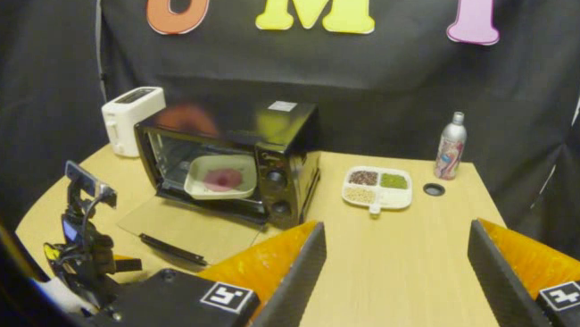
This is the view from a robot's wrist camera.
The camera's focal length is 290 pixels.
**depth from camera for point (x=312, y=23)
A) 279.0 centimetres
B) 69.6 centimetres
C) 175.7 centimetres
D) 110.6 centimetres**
B

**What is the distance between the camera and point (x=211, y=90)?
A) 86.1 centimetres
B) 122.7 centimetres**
A

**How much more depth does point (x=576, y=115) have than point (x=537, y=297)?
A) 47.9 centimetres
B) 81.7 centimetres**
A

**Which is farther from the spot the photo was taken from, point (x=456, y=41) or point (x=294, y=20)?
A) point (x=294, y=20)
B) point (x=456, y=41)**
A

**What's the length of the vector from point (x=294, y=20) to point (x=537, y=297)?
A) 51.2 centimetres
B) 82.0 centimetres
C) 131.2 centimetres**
B

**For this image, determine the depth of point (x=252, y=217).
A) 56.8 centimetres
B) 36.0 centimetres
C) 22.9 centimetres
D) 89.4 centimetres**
A

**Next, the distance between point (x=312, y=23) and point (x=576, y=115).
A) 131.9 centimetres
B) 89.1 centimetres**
B

